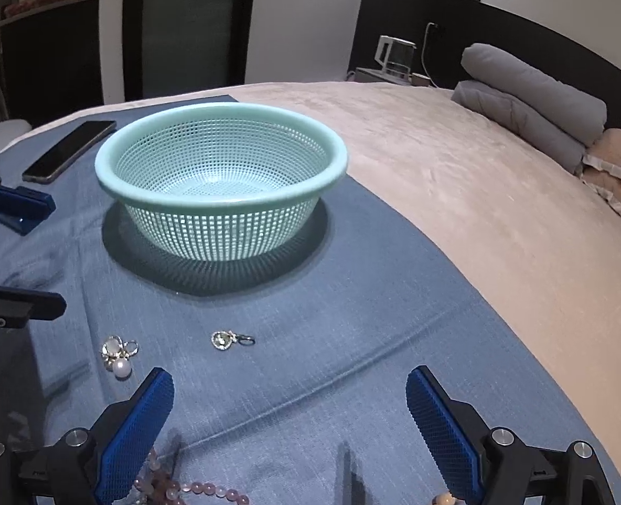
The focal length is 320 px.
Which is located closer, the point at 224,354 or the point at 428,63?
the point at 224,354

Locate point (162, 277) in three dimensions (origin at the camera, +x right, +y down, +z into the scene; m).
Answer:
(-0.109, 0.017, 0.220)

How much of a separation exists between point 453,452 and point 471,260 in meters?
0.267

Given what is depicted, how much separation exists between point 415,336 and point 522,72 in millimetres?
1259

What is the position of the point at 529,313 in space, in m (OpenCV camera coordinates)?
(0.219, 0.053, 0.263)

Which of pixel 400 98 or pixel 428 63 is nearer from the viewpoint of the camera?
pixel 400 98

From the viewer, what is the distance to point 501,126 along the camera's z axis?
3.411ft

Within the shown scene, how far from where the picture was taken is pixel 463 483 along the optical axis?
0.194 feet

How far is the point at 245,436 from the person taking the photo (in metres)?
0.150

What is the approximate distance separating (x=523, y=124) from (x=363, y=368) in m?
1.231

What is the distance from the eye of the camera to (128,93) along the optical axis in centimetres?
129.6

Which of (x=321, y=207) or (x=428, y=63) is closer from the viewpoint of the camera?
(x=321, y=207)

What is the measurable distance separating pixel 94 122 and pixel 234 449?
530 millimetres

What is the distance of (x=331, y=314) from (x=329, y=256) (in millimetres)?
59

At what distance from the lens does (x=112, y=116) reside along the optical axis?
468 mm

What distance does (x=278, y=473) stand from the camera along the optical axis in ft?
0.455

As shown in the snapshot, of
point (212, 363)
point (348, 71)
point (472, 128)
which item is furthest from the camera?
point (348, 71)

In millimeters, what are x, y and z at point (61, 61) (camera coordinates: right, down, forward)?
(-1105, -932, 956)

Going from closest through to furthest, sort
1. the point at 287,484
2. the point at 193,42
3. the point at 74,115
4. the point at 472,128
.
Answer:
the point at 287,484 < the point at 74,115 < the point at 472,128 < the point at 193,42

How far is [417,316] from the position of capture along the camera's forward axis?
0.235 meters

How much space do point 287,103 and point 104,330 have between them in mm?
565

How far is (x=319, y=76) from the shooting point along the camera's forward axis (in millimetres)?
1964

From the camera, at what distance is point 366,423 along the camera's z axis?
16.8 cm
